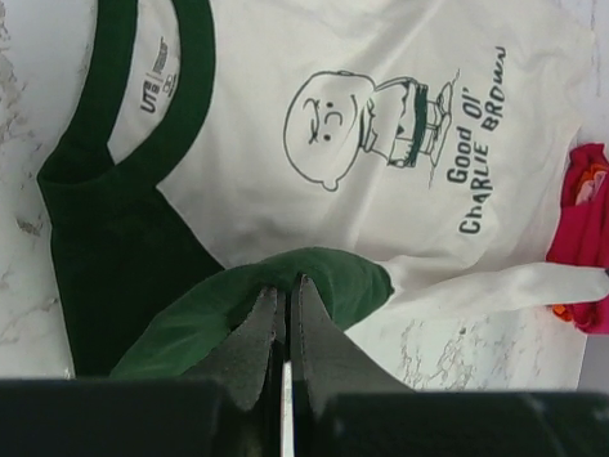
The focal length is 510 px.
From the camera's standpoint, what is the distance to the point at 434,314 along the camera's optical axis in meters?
0.510

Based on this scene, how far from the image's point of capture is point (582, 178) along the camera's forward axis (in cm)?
66.7

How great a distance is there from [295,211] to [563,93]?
0.448m

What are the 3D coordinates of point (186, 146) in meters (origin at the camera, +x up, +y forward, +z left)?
(0.054, 0.331, 0.078)

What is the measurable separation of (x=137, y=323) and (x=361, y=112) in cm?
24.6

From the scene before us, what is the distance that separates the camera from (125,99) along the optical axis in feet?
1.000

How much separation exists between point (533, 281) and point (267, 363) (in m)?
0.526

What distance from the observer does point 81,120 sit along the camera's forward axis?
29.0cm

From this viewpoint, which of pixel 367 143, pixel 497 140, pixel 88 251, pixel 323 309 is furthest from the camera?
pixel 497 140

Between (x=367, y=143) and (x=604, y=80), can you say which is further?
(x=604, y=80)

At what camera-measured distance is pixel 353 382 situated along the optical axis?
3.06 inches

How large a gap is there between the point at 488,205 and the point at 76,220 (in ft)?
1.434

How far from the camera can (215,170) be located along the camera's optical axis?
348 mm

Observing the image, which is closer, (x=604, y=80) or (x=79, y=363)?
(x=79, y=363)

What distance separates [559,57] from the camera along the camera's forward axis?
626 mm

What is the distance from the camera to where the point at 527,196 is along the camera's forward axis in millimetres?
617

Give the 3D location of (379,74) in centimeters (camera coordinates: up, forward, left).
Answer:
(13.3, 43.3, -6.4)

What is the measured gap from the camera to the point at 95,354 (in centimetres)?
31.1

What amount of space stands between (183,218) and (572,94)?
22.32 inches

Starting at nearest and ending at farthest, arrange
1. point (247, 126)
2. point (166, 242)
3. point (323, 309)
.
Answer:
1. point (323, 309)
2. point (166, 242)
3. point (247, 126)

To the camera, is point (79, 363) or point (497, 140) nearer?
point (79, 363)

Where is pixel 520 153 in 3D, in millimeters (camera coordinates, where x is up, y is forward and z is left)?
(88, 599, -256)

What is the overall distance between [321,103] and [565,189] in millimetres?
437
